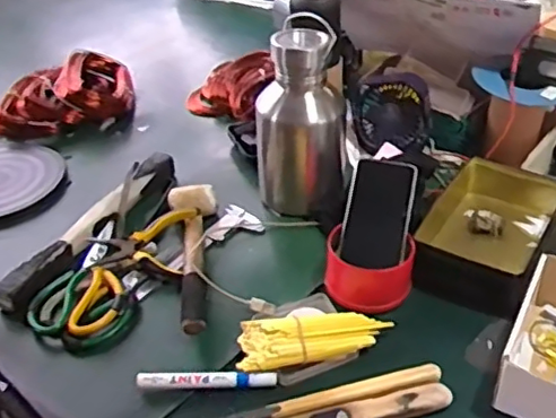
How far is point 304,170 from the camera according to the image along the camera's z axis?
0.921m

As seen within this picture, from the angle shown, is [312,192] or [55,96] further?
[55,96]

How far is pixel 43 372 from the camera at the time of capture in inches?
30.16

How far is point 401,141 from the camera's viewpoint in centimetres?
102.2

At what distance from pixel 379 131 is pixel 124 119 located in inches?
18.66

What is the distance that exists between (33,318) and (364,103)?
559mm

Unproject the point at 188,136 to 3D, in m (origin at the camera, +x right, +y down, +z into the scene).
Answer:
(-0.162, -0.132, 1.208)

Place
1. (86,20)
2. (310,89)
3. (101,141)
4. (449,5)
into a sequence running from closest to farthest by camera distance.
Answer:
(310,89) < (449,5) < (101,141) < (86,20)

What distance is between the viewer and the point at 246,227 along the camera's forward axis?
3.039 feet

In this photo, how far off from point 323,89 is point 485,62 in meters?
0.315

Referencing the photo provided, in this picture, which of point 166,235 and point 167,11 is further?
point 167,11

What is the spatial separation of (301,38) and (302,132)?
16.0cm

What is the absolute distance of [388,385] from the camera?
2.233 ft

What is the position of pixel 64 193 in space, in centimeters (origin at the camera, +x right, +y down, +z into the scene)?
(-32.3, -2.4, 103.6)

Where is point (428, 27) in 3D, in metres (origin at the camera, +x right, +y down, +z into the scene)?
(0.236, -0.284, 1.010)

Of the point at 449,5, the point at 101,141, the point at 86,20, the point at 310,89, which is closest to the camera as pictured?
the point at 310,89

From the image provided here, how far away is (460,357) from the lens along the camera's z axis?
2.439 ft

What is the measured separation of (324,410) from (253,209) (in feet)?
1.565

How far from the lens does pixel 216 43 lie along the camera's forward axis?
1474mm

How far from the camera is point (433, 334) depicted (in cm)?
76.1

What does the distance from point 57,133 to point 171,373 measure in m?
0.606

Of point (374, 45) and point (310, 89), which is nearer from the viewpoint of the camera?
point (310, 89)

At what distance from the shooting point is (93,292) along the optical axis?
0.830 meters
